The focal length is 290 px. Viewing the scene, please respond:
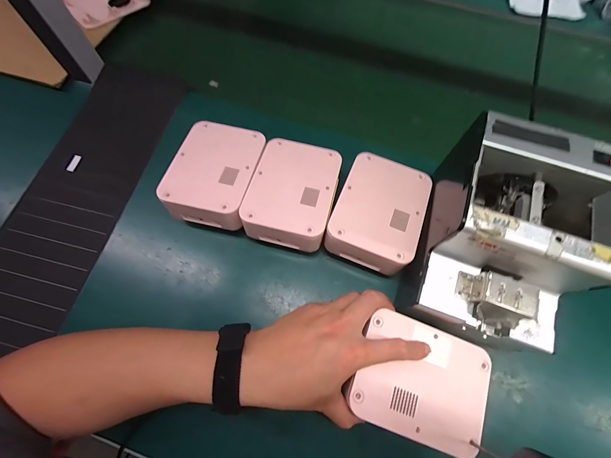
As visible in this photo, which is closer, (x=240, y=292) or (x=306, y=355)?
(x=306, y=355)

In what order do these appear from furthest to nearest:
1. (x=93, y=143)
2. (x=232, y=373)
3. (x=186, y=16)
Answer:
(x=186, y=16), (x=93, y=143), (x=232, y=373)

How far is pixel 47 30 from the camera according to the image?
0.396 m

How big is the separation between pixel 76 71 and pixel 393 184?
497mm

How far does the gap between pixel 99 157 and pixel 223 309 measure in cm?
30.5

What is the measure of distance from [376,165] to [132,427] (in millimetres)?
388

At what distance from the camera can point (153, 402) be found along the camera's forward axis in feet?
0.789

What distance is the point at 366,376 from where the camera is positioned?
0.266m

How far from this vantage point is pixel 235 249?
0.372m

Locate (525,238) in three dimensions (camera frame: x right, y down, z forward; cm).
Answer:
(16.9, 0.7, 21.9)

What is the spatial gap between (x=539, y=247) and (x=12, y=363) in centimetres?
44.0

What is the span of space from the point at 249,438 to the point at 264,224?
0.232 m

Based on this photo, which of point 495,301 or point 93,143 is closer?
point 495,301

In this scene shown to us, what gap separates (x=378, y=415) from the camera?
257 mm

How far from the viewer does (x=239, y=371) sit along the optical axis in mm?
231

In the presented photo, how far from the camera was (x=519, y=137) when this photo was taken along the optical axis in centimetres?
25.1

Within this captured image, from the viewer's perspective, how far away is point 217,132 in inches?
14.58

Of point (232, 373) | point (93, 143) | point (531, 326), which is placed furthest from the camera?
point (93, 143)

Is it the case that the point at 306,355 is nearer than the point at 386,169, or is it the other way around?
the point at 306,355

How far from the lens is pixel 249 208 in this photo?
1.069 ft

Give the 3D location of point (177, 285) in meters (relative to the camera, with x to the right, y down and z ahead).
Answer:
(-0.154, 0.068, 0.354)

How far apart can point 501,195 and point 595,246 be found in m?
0.100

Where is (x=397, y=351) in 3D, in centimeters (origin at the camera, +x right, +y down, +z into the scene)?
(7.8, 10.4, 24.7)
